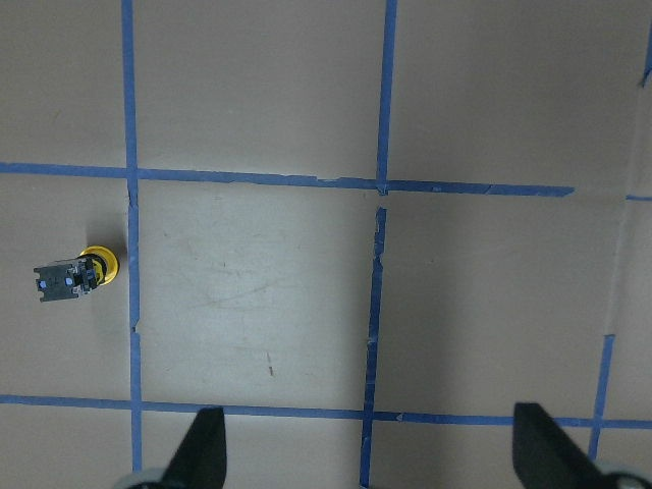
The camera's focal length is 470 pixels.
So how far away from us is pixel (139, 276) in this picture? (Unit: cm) 46.9 cm or so.
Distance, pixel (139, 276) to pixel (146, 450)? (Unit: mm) roughly 189 mm
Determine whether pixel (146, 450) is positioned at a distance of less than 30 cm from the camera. no
